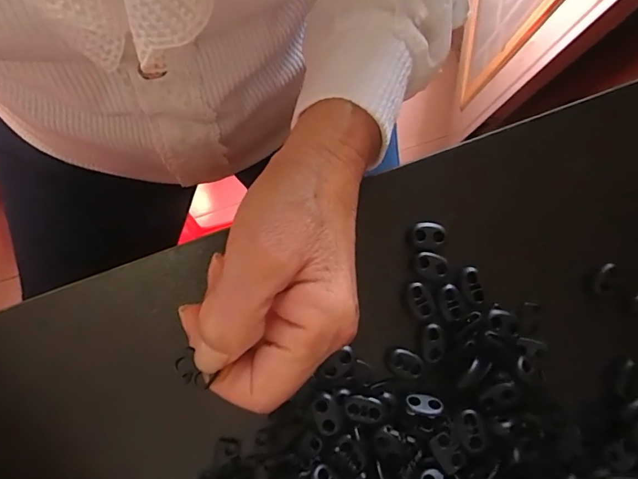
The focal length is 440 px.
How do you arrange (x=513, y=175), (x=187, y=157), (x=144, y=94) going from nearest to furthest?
1. (x=144, y=94)
2. (x=187, y=157)
3. (x=513, y=175)

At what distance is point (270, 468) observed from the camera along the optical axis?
8.70 inches

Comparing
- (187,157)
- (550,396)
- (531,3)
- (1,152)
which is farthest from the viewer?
(531,3)

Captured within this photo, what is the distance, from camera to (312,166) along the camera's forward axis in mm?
181

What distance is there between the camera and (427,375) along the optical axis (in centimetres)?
22.8

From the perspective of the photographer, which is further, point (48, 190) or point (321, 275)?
point (48, 190)

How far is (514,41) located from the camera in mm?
666

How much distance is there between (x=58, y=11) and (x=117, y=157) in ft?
0.641

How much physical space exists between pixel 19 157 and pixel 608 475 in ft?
1.735

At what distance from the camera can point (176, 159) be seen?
34.9 centimetres

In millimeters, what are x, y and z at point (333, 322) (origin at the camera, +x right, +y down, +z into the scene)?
(5, 31, 164)

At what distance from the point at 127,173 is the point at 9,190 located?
156 mm

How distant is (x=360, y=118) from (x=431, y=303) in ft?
0.343

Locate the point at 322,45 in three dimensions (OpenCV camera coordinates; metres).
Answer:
(0.002, -0.101, 0.227)

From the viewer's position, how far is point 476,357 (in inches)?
8.93

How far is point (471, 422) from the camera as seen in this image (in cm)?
21.8

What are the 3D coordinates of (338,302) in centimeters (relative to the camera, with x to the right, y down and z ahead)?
(0.8, 2.4, 16.7)

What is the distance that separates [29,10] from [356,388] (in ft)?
0.770

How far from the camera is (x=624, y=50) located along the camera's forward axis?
22.36 inches

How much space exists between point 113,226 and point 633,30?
2.209 ft

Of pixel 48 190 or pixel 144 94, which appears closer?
pixel 144 94

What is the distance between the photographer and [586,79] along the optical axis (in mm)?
663

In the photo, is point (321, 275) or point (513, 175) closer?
point (321, 275)
